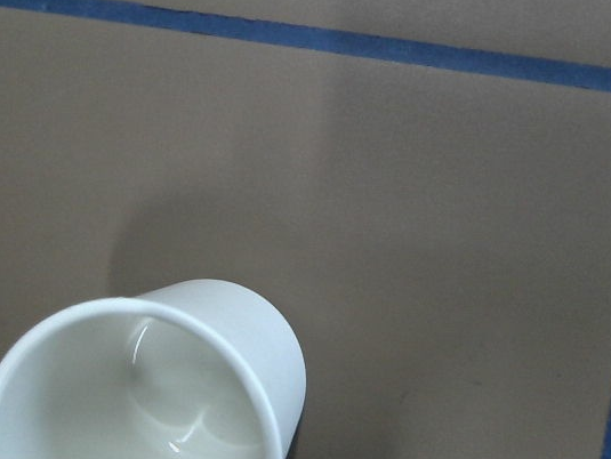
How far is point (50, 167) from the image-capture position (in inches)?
10.01

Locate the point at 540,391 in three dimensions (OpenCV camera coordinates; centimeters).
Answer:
(10.3, 7.1, 22.6)

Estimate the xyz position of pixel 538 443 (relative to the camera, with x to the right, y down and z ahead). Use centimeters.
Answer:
(10.2, 9.4, 22.7)

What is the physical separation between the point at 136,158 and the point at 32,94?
5.9cm

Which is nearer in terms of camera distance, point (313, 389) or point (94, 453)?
point (94, 453)

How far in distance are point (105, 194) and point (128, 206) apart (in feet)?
0.040

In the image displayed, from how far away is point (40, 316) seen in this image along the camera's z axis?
0.258m

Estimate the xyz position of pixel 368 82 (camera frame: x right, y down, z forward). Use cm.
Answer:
(2.8, -6.5, 23.3)

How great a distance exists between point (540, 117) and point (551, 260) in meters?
0.062

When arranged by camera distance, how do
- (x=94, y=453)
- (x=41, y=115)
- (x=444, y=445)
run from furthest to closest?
1. (x=41, y=115)
2. (x=444, y=445)
3. (x=94, y=453)

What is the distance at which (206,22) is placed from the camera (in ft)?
0.792

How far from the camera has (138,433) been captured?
0.233 meters

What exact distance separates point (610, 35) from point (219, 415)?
237 mm

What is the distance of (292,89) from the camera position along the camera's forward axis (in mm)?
237

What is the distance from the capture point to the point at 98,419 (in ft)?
0.723

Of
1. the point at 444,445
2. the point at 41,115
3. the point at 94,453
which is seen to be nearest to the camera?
the point at 94,453

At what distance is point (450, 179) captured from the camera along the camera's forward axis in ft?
0.750

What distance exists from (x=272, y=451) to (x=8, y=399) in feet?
0.281

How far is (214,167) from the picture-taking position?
0.798ft

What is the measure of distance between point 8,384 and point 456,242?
0.175 meters

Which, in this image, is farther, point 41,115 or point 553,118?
point 41,115

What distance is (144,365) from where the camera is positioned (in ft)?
0.797

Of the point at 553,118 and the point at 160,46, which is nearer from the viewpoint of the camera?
the point at 553,118
